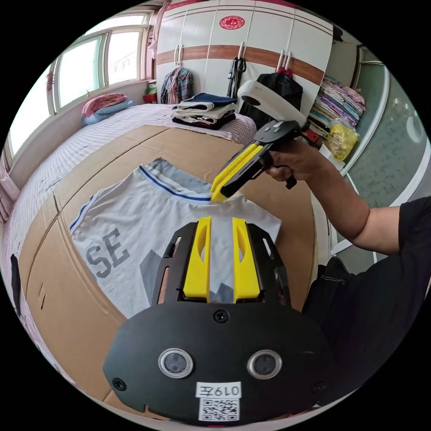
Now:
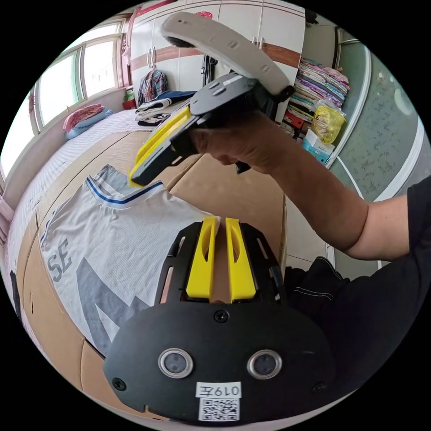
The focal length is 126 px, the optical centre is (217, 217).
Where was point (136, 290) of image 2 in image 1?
[224, 277]
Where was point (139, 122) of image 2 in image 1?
[174, 119]
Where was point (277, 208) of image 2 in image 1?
[310, 218]
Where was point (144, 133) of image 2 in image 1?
[187, 132]
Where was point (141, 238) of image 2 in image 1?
[224, 233]
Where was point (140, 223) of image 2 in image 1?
[221, 220]
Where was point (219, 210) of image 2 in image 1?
[276, 215]
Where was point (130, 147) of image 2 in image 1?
[177, 144]
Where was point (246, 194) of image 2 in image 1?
[290, 205]
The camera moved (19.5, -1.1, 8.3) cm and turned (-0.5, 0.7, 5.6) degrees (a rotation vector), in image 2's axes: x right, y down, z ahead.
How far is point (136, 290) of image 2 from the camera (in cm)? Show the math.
In image 1: (224, 277)
Lens distortion: too large to triangulate
Depth by eye ≈ 20.5 cm
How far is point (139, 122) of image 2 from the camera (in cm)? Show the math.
In image 1: (174, 119)
Lens distortion: too large to triangulate
Depth by eye ≈ 76.1 cm
